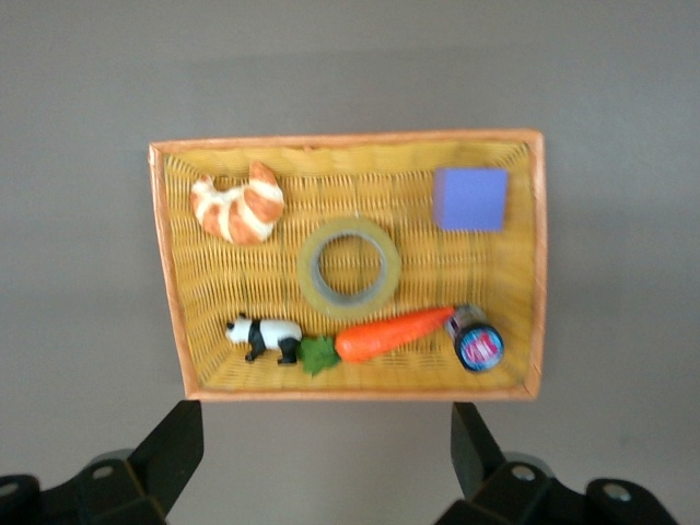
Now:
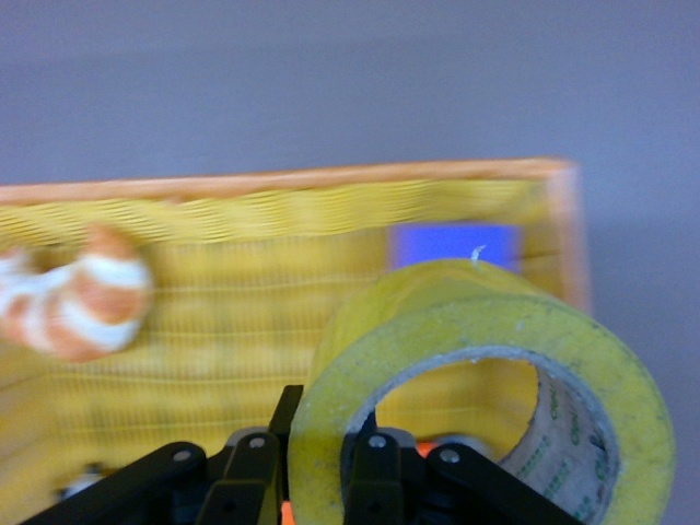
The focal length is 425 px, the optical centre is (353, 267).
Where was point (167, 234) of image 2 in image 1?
[293, 171]
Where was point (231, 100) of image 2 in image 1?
[335, 85]
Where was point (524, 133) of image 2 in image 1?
[525, 111]
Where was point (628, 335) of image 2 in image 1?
[587, 249]
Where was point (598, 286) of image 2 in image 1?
[569, 215]
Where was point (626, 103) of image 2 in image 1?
[596, 92]
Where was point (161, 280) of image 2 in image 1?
[287, 200]
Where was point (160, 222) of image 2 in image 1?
[293, 163]
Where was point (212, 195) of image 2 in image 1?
[330, 146]
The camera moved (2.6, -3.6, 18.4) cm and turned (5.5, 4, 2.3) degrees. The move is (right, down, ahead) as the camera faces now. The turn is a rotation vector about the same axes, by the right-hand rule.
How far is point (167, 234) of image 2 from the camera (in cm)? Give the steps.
Same point in image 1: (293, 171)
Lens distortion: small
Corrected for the turn = (293, 171) rotated by (-5.5, -4, -2.3) degrees = (261, 215)
Shift in x = 261 − 167 = 94 px
Pixels from centre = 261 − 353 = -92 px
Depth = (focal length × move right − pixels from centre × move ahead) / shift = (425 × 2.6 − (-92) × 18.4) / 94 = (1105 − (-1692.8)) / 94 = 2797.8 / 94 = 29.8 cm
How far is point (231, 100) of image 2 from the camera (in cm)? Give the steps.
Same point in image 1: (335, 85)
Lens distortion: small
Corrected for the turn = (335, 85) rotated by (-5.5, -4, -2.3) degrees = (300, 132)
Shift in x = 300 − 231 = 69 px
Pixels from centre = 300 − 353 = -53 px
Depth = (focal length × move right − pixels from centre × move ahead) / shift = (425 × 2.6 − (-53) × 18.4) / 69 = (1105 − (-975.2)) / 69 = 2080.2 / 69 = 30.1 cm
